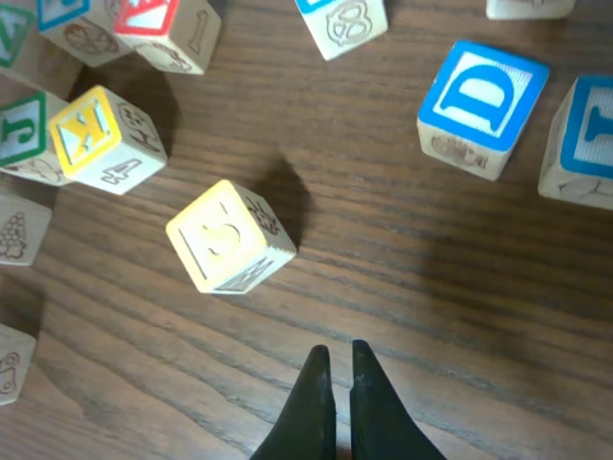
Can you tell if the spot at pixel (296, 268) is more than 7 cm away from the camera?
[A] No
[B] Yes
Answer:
B
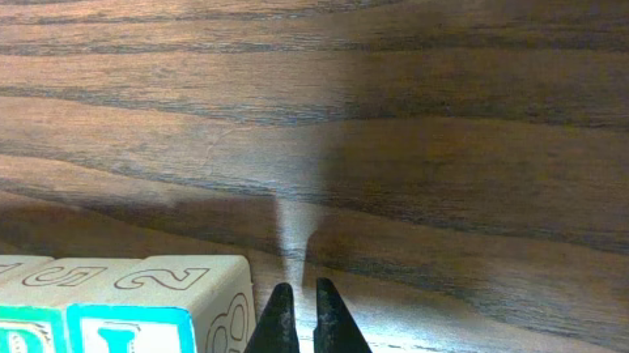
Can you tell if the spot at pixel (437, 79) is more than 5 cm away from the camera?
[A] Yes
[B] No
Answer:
A
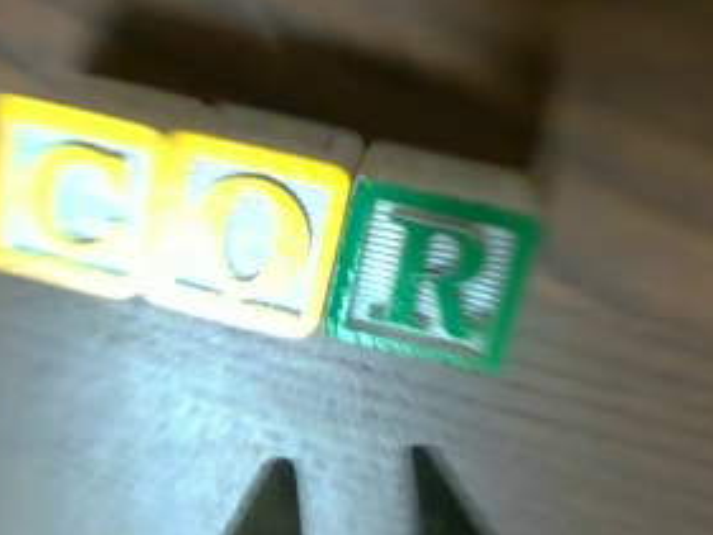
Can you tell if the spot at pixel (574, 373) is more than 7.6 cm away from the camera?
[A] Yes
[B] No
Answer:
A
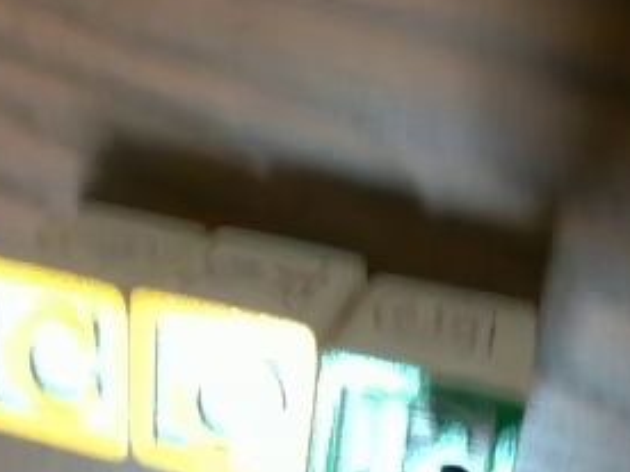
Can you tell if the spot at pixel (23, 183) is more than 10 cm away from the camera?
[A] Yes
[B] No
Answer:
A
